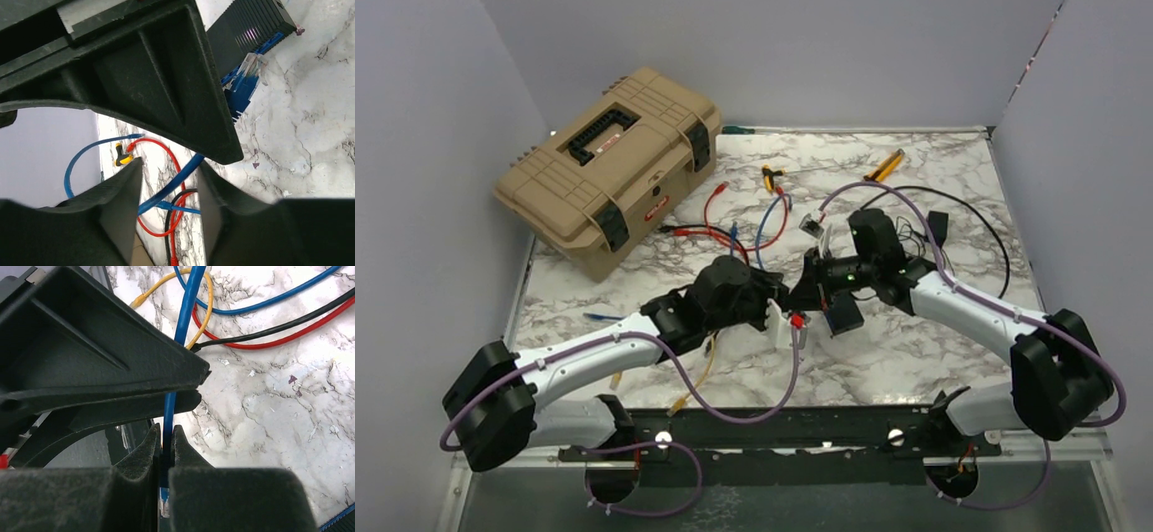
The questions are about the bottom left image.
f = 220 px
more remote of the point at (304,350) and the point at (94,303): The point at (304,350).
more remote of the point at (191,403) and the point at (109,294): The point at (191,403).
farther of the point at (236,364) and the point at (82,353): The point at (236,364).
the point at (76,438) depth: 5.5 inches.
